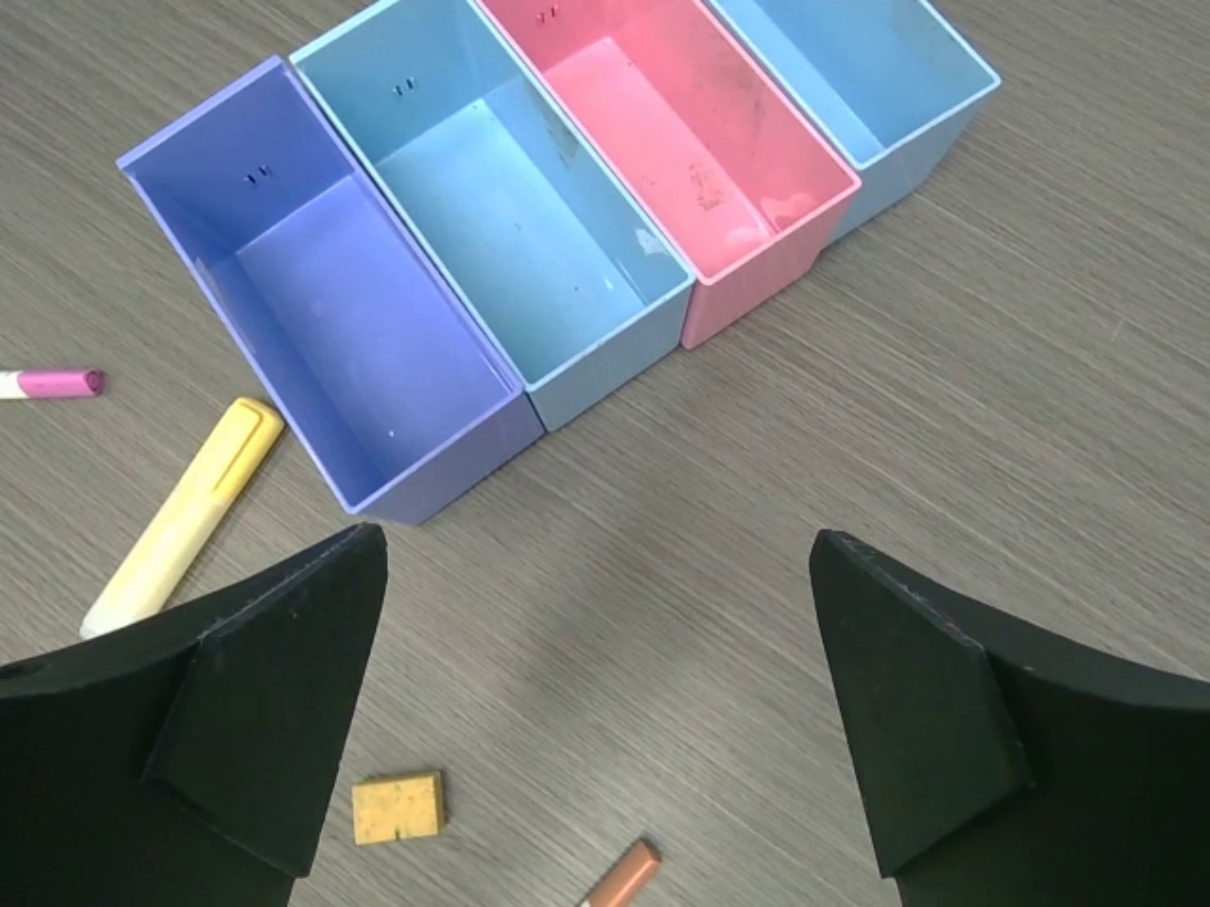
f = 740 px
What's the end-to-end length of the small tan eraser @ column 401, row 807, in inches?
Approx. 1.4in.

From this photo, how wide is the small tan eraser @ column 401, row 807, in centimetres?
Approx. 2.3cm.

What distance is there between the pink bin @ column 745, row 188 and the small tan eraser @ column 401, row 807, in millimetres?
Approx. 303mm.

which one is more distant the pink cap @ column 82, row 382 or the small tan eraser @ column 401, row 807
The pink cap.

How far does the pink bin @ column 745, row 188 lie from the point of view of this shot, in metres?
Approx. 0.343m.

